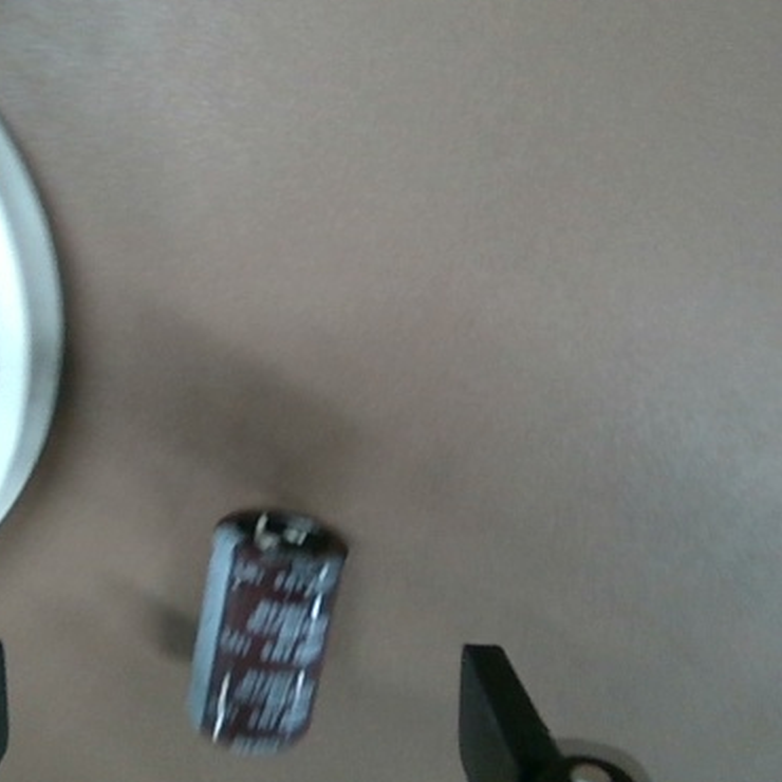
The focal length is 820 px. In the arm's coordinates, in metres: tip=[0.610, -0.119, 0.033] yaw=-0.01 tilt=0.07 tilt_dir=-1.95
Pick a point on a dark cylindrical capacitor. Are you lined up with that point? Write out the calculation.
Dark cylindrical capacitor: at (280, 563)
Spot straight below the gripper: (237, 659)
Error right in the image: about 0.009 m
Error up in the image: about 0.022 m
Image right, in the arm's axes = (cos(yaw), sin(yaw)) = (cos(-0.01), sin(-0.01)) = (1.000, -0.010)
Image up, in the arm's axes = (-sin(yaw), cos(yaw)) = (0.010, 1.000)
Move = error right * image right + error up * image up = 0.009 * (1.000, -0.010) + 0.022 * (0.010, 1.000) = (0.009, 0.022) m
Target = tip + move = (0.610, -0.119) + (0.009, 0.022) = (0.619, -0.097) m
Length of the move = sqrt(0.009^2 + 0.022^2) = 0.024 m
Lined up (within 0.02 m)? 0.024 >= 0.02, so no
